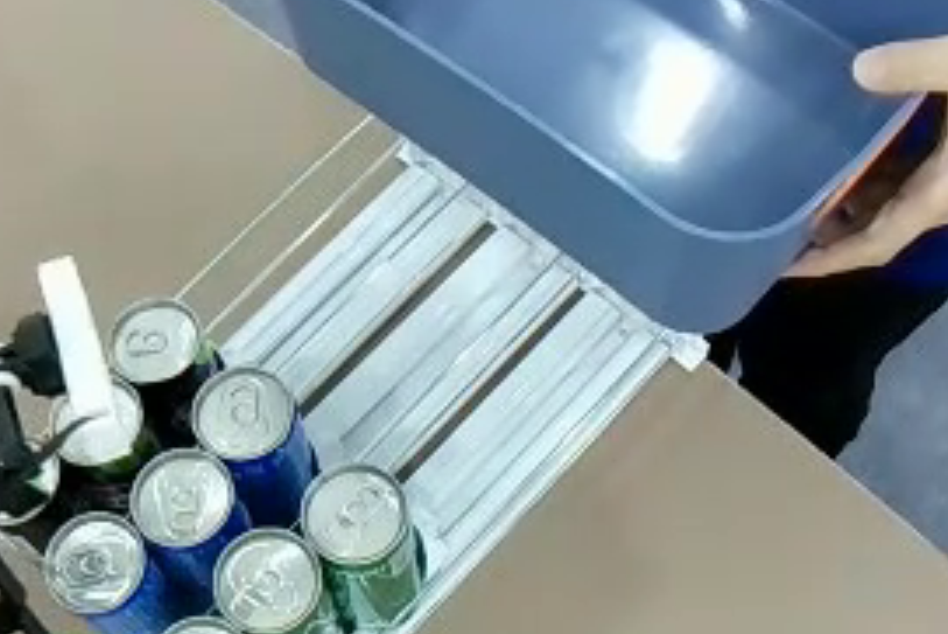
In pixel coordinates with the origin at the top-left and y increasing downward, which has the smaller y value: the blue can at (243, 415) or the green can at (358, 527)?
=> The blue can.
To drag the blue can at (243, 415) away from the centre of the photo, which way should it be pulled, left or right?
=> Left.
